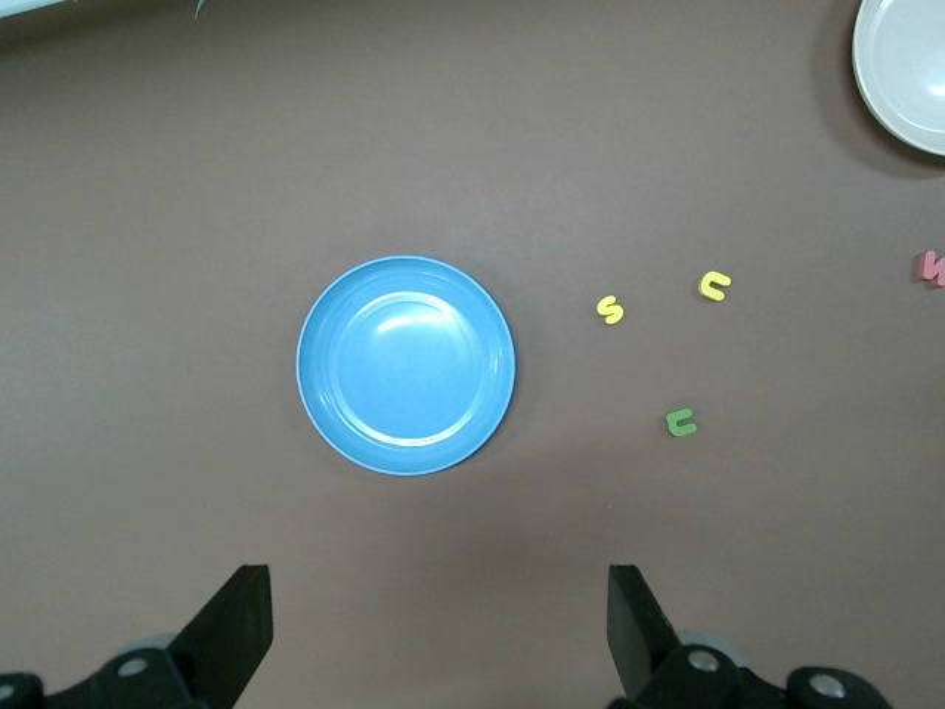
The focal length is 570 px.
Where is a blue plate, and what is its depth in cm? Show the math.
Position in the image: (405, 365)
Opposite edges: (406, 256), (406, 474)
Size in pixels = 474 - 256 = 218 px
True size ≈ 19.9 cm
Depth = focal length × true size / size in pixels = 570 × 19.9 / 218 = 52.0 cm
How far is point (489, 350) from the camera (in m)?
0.525
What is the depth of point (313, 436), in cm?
54.6
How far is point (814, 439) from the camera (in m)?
0.523
